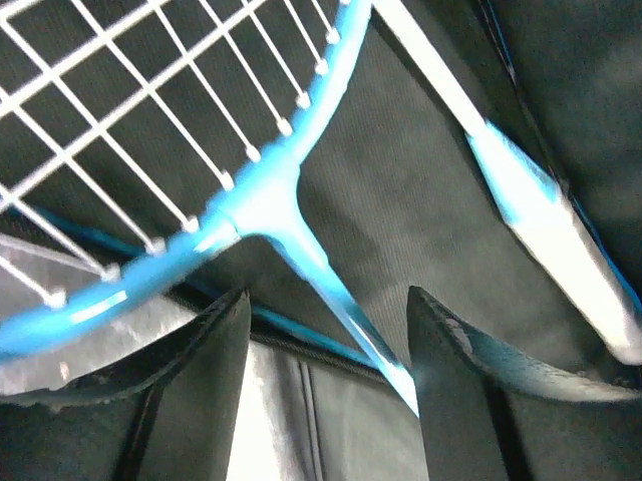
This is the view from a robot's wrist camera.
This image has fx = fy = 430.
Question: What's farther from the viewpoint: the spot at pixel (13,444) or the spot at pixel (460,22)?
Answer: spot at pixel (460,22)

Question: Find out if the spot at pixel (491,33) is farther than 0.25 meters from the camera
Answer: nope

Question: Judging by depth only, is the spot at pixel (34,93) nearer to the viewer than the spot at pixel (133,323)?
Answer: yep

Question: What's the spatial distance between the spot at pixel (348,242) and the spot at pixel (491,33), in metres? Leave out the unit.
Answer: 0.105

